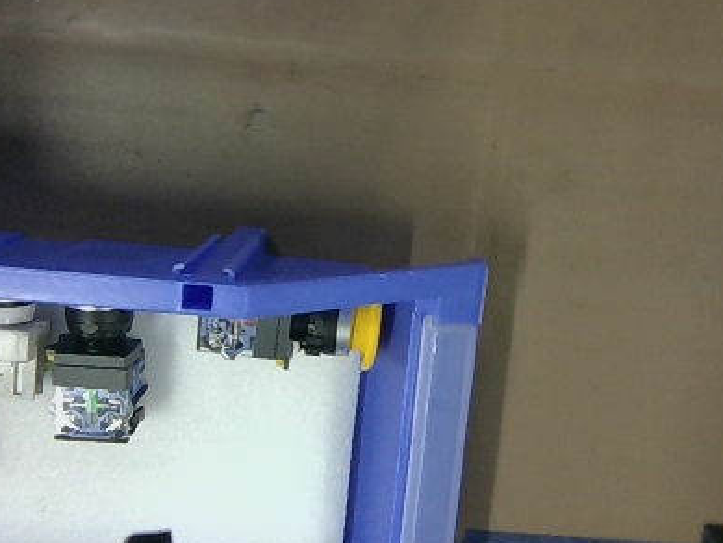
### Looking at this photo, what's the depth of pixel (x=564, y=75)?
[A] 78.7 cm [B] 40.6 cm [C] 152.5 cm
B

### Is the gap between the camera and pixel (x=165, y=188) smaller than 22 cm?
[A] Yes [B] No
B

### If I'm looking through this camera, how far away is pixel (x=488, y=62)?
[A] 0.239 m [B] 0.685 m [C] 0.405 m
C

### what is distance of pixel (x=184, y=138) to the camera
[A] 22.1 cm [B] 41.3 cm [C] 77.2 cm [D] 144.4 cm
B

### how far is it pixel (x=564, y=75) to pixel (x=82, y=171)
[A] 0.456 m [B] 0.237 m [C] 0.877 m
B

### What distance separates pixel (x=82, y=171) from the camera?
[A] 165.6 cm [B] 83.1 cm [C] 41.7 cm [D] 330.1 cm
C

